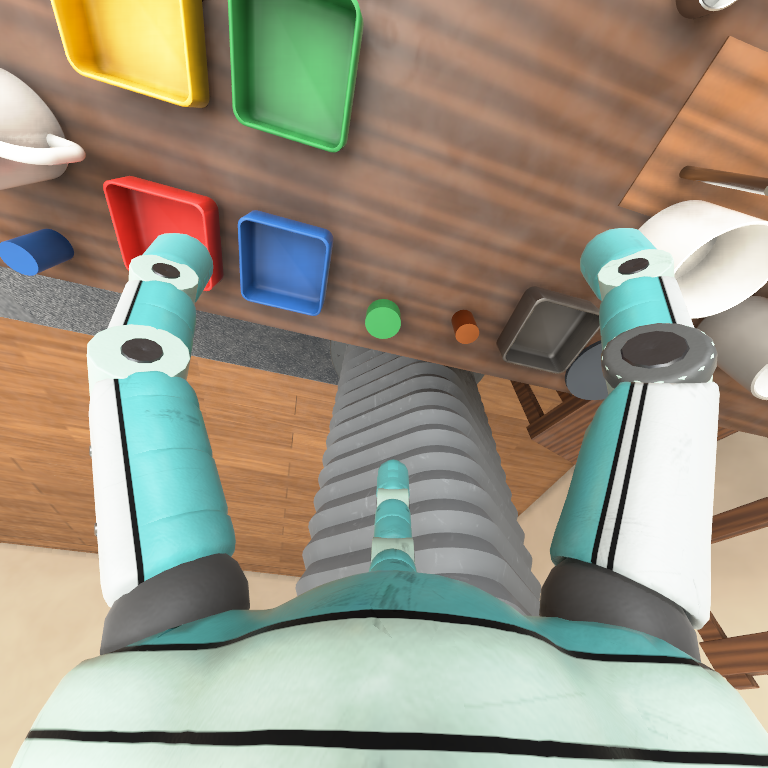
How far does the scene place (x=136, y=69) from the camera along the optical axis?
26.2cm

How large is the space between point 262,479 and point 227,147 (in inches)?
78.19

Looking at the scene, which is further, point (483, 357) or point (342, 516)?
point (342, 516)

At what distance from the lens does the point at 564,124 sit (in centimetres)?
28.0

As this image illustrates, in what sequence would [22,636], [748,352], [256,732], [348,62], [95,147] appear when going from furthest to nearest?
[22,636]
[748,352]
[95,147]
[348,62]
[256,732]

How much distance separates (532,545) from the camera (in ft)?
6.63

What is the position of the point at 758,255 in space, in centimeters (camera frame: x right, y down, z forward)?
(34.9, -12.0, 29.4)

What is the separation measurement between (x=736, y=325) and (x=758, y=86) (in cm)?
22.5

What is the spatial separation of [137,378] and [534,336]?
436 mm

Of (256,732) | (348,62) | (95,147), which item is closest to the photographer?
(256,732)

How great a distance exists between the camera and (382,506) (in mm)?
155

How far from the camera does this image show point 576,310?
391 mm

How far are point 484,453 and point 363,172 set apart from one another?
1.615 feet

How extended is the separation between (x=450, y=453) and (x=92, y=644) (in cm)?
355.8

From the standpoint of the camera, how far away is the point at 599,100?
0.27m

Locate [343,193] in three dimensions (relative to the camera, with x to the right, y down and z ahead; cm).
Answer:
(-4.1, -19.3, 31.8)

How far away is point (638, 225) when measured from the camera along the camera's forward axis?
33.1 centimetres

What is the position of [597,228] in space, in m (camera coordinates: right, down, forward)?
(0.226, -0.165, 0.334)

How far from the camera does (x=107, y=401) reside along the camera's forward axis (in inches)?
2.28

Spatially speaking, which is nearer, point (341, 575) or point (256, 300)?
point (256, 300)

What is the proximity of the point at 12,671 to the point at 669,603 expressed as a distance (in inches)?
155.82

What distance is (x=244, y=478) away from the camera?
6.527 ft

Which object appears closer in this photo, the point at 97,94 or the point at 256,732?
the point at 256,732
